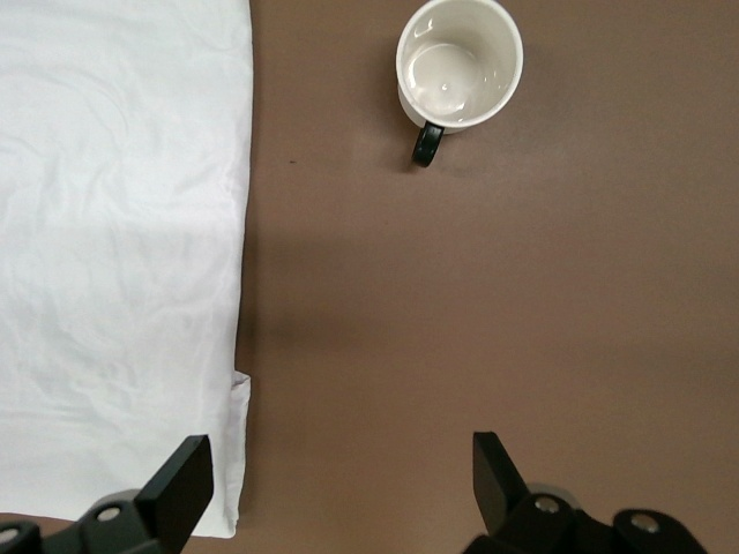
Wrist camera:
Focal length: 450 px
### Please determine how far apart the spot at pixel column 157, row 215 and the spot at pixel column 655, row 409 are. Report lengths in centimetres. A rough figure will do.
54

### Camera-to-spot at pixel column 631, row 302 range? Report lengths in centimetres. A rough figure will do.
44

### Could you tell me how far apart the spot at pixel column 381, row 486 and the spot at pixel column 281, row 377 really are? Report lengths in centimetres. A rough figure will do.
16

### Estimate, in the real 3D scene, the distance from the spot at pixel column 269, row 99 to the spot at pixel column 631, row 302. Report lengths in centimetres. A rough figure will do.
40

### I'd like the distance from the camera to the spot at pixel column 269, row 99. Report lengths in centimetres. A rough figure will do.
42

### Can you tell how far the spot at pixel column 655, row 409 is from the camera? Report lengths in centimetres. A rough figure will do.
46

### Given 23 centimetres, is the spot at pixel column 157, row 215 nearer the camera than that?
No

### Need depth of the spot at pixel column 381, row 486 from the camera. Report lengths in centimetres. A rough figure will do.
49

